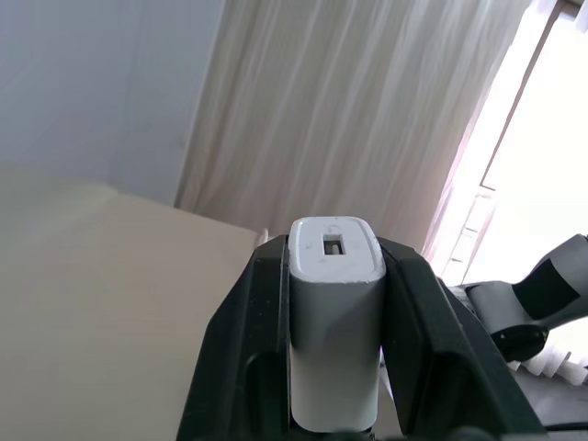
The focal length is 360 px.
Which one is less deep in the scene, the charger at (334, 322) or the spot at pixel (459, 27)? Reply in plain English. Between the charger at (334, 322) and the spot at pixel (459, 27), the one that comes first in depth is the charger at (334, 322).
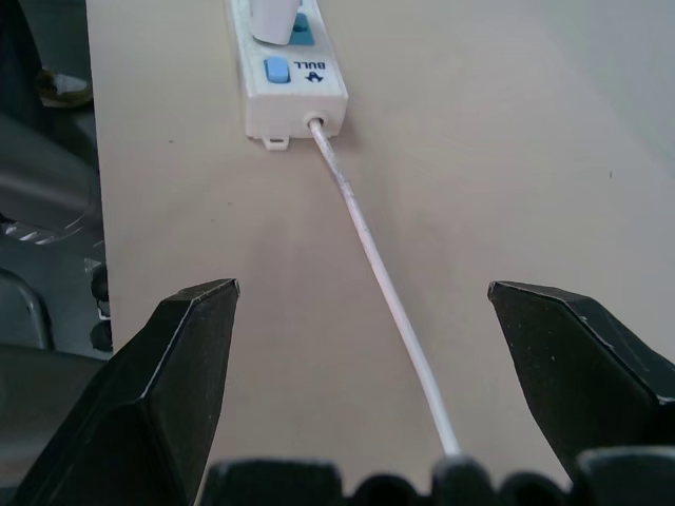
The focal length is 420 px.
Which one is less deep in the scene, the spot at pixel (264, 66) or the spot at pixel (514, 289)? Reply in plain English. Between the spot at pixel (264, 66) and the spot at pixel (514, 289), the one that comes first in depth is the spot at pixel (514, 289).
